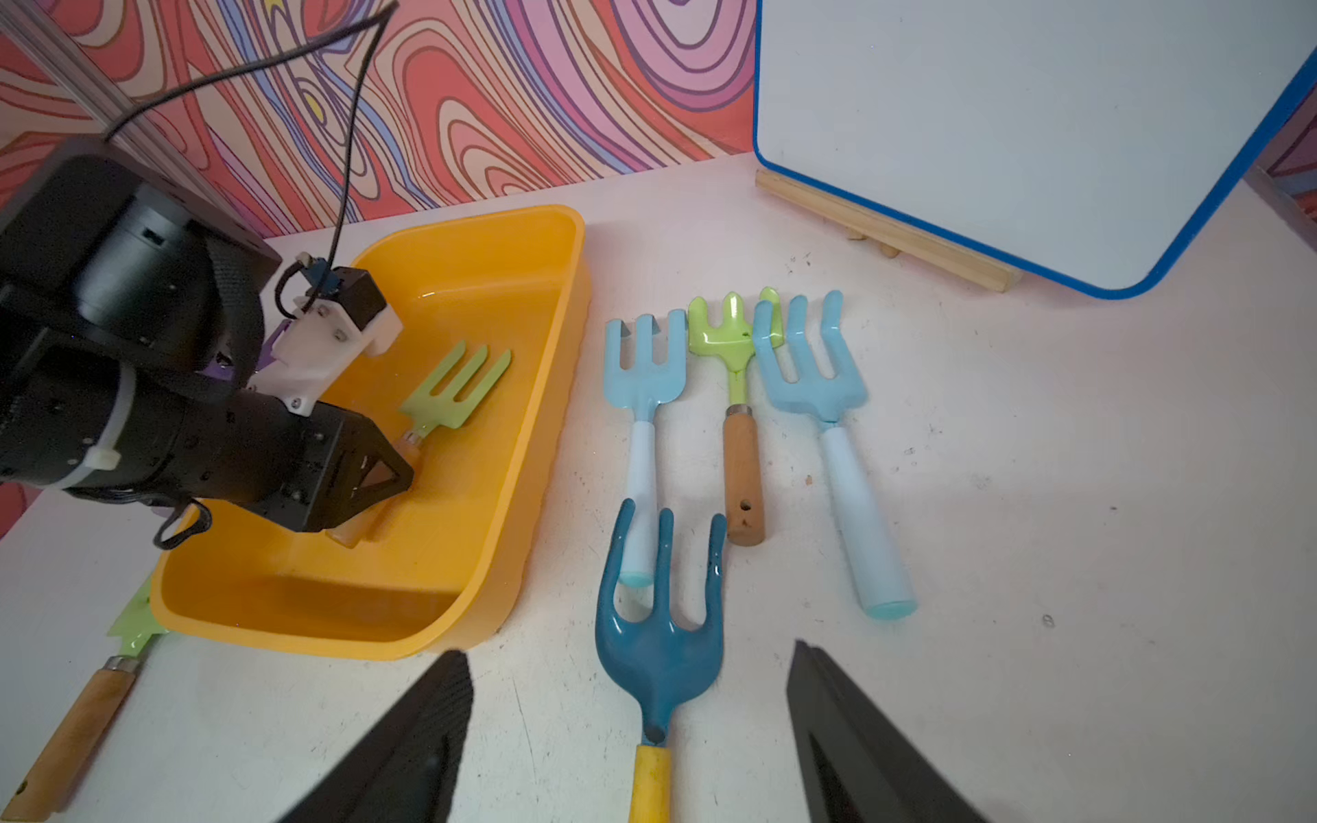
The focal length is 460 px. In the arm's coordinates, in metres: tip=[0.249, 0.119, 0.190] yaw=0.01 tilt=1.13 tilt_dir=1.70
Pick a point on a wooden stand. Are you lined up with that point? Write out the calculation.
Wooden stand: at (898, 238)
Spot straight below the gripper: (719, 742)
Offset right in the picture ~ 0.163 m
Offset up in the picture ~ 0.286 m
Picture right, in the arm's axes = (cos(yaw), sin(yaw)) = (cos(0.01), sin(0.01)) = (1.000, 0.010)
Picture up, in the arm's axes = (-sin(yaw), cos(yaw)) = (-0.010, 1.000)
Move = offset right * picture right + offset up * picture up = 0.163 * (1.000, 0.010) + 0.286 * (-0.010, 1.000) = (0.160, 0.288) m
Goal = tip + move = (0.249, 0.119) + (0.160, 0.288) = (0.409, 0.407) m
Length of the move = sqrt(0.160**2 + 0.288**2) = 0.329 m
Lined up (within 0.02 m)? 0.329 >= 0.02, so no
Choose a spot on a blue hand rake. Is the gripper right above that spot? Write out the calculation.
Blue hand rake: at (816, 396)
Spot straight below the gripper: (719, 742)
Offset right in the picture ~ 0.084 m
Offset up in the picture ~ 0.182 m
Picture right, in the arm's axes = (cos(yaw), sin(yaw)) = (cos(0.01), sin(0.01)) = (1.000, 0.010)
Picture up, in the arm's axes = (-sin(yaw), cos(yaw)) = (-0.010, 1.000)
Move = offset right * picture right + offset up * picture up = 0.084 * (1.000, 0.010) + 0.182 * (-0.010, 1.000) = (0.082, 0.183) m
Goal = tip + move = (0.249, 0.119) + (0.082, 0.183) = (0.331, 0.302) m
Length of the move = sqrt(0.082**2 + 0.183**2) = 0.201 m
Lined up (within 0.02 m)? 0.201 >= 0.02, so no
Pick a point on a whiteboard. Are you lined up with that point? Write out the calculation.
Whiteboard: at (1053, 129)
Spot straight below the gripper: (719, 742)
Offset right in the picture ~ 0.212 m
Offset up in the picture ~ 0.246 m
Picture right, in the arm's axes = (cos(yaw), sin(yaw)) = (cos(0.01), sin(0.01)) = (1.000, 0.010)
Picture up, in the arm's axes = (-sin(yaw), cos(yaw)) = (-0.010, 1.000)
Move = offset right * picture right + offset up * picture up = 0.212 * (1.000, 0.010) + 0.246 * (-0.010, 1.000) = (0.210, 0.248) m
Goal = tip + move = (0.249, 0.119) + (0.210, 0.248) = (0.459, 0.367) m
Length of the move = sqrt(0.210**2 + 0.248**2) = 0.325 m
Lined up (within 0.02 m)? 0.325 >= 0.02, so no
